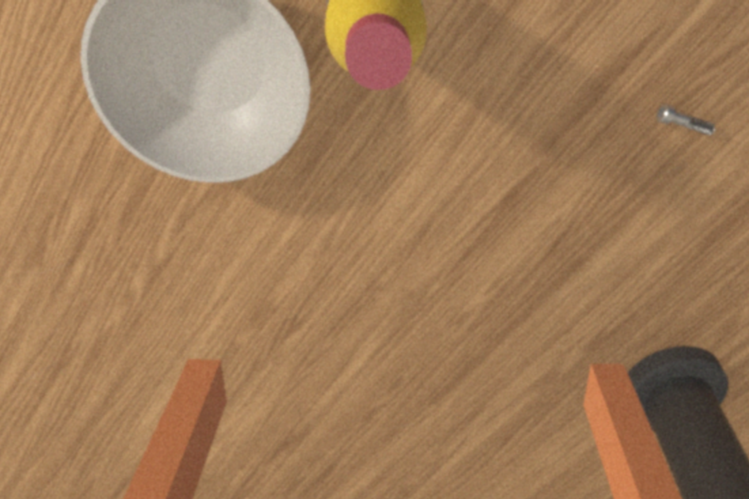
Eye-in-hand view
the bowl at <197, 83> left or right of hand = Left
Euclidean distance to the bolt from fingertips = 38.0 cm
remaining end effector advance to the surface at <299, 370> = 35.7 cm
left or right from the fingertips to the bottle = Left
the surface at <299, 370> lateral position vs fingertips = 9.3 cm to the left
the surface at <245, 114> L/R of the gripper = Left
